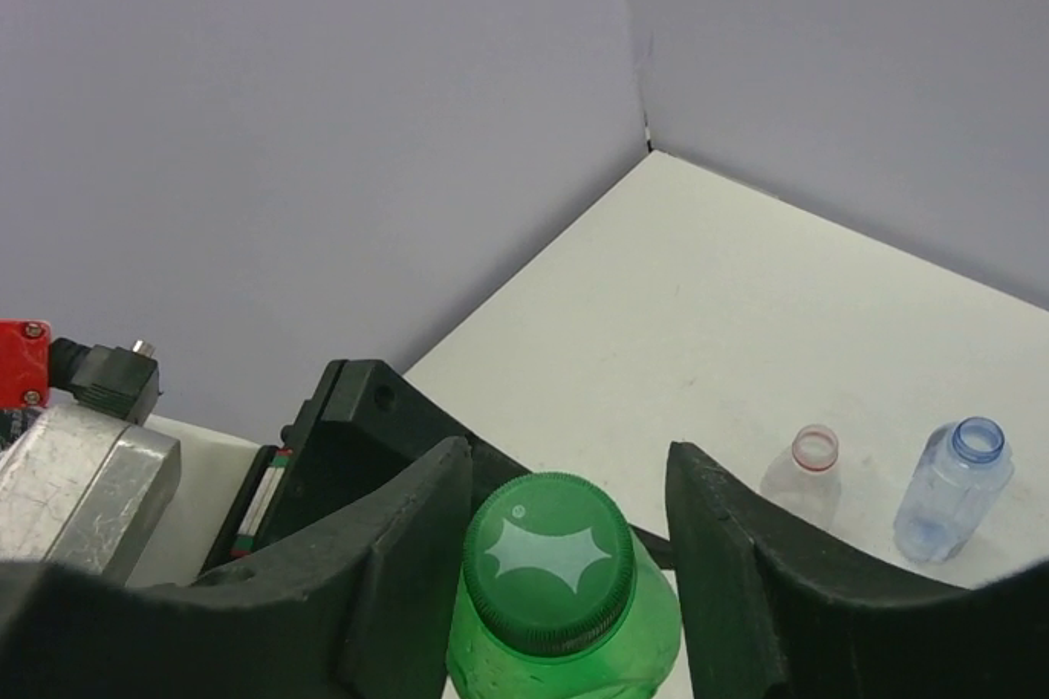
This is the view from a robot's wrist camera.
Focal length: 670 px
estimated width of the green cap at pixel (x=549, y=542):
1.2 inches
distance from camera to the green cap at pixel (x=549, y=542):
4.7 inches
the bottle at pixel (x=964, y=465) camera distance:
17.6 inches
